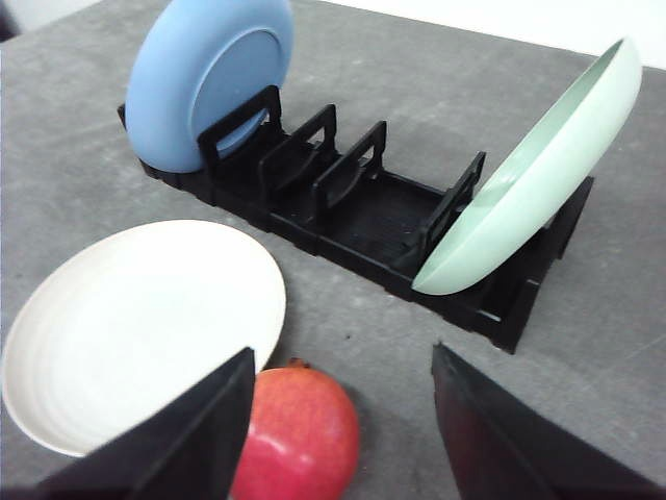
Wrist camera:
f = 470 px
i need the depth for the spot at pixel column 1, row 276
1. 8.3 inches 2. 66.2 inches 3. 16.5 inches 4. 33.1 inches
3.

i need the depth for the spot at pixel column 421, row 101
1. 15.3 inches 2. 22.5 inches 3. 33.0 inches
2.

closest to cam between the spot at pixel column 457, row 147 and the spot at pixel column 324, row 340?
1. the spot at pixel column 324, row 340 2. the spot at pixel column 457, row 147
1.

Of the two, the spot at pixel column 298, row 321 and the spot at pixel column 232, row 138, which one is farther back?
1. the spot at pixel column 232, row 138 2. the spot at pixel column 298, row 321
1.

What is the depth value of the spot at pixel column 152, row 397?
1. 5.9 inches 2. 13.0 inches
2.

